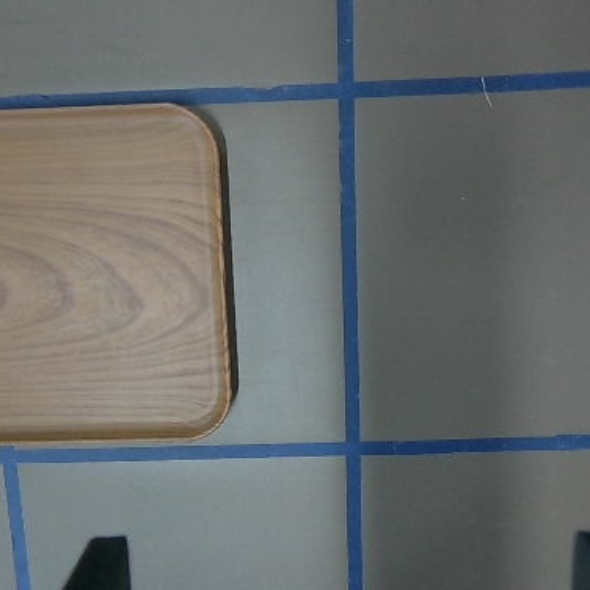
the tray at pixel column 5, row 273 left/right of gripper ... Left
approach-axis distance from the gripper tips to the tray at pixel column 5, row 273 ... 332 mm
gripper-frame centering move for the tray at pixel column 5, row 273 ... 203 mm to the left, 34 mm up
